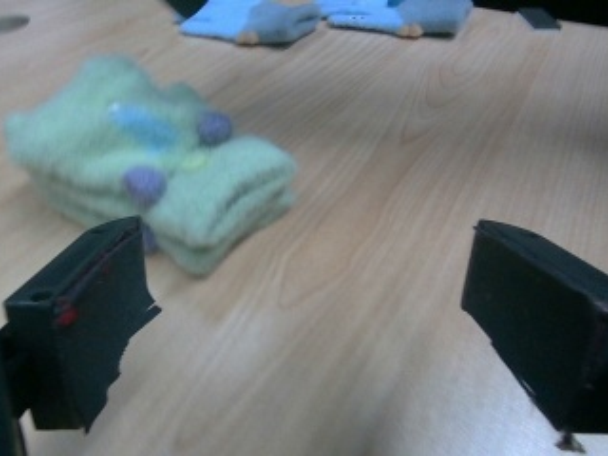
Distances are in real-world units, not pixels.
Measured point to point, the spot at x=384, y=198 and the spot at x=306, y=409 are 11 cm apart.
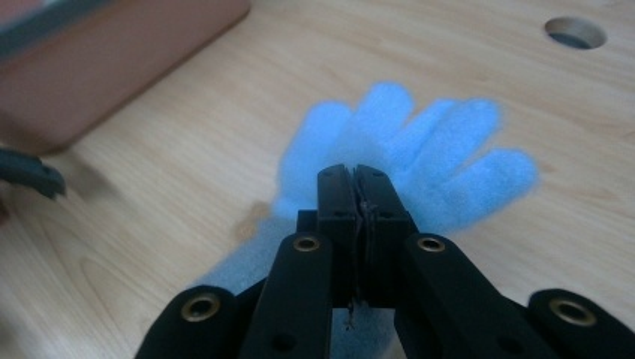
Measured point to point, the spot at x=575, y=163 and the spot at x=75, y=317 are 32 cm apart.
